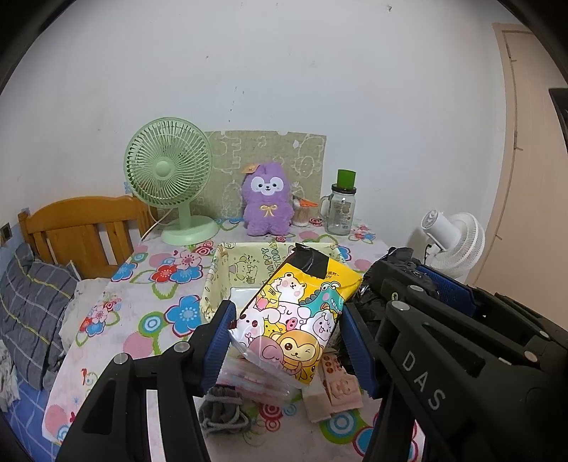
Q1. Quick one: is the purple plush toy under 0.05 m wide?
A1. Nope.

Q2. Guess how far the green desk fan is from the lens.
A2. 0.383 m.

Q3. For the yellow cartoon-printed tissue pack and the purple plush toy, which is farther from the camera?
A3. The purple plush toy.

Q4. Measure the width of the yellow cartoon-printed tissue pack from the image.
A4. 0.045 m.

